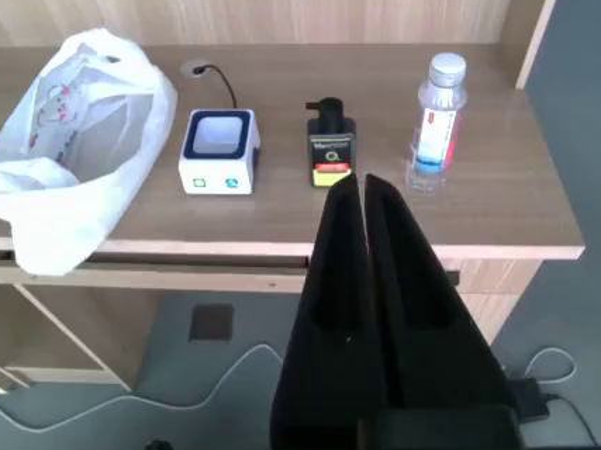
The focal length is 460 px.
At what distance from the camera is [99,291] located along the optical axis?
1.055 metres

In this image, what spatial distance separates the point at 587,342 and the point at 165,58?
1445mm

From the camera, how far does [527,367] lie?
1.401m

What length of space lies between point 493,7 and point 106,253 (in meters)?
0.759

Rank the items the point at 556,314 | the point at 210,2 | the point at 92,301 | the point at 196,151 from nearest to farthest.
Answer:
the point at 196,151
the point at 210,2
the point at 92,301
the point at 556,314

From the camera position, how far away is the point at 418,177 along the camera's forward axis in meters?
0.621

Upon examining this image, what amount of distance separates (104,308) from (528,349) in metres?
1.238

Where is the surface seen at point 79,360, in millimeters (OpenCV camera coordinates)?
(-529, 325, 1126)

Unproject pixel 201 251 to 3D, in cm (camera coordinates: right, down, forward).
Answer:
(-13.1, 3.4, 61.9)

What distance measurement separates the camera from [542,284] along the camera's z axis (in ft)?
5.062

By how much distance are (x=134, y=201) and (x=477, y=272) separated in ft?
1.641

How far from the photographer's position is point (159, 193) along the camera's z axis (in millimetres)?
668

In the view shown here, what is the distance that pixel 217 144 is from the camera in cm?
64.3

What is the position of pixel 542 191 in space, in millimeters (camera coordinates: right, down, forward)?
(342, -47, 633)

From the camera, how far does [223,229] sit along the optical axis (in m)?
0.625

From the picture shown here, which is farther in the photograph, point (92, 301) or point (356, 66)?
point (92, 301)

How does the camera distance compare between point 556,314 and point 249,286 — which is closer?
point 249,286

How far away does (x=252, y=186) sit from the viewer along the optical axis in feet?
2.132

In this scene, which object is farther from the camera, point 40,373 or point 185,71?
point 40,373

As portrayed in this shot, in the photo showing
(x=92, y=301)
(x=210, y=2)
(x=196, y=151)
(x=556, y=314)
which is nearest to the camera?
(x=196, y=151)

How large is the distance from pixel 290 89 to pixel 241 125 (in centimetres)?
17.9

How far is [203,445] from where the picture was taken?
1104 mm

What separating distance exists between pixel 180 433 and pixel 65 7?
0.946m
